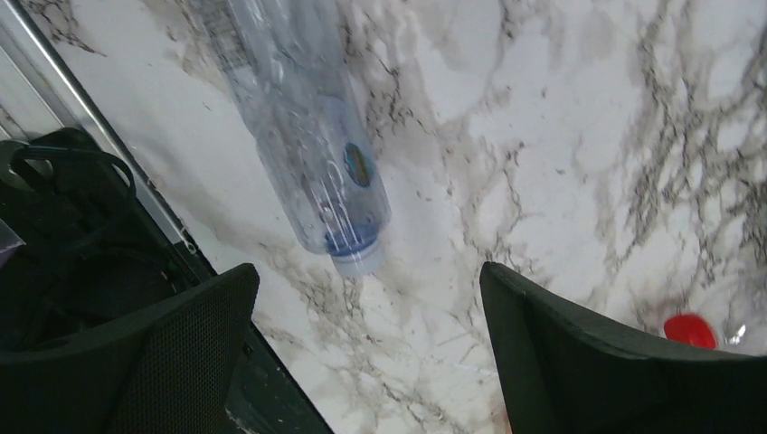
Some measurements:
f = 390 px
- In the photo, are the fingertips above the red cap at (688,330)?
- Yes.
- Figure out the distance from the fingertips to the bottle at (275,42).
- My estimate: 13.6 cm.
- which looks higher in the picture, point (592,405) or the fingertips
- The fingertips are higher in the picture.
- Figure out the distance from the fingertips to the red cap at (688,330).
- My estimate: 28.4 cm.
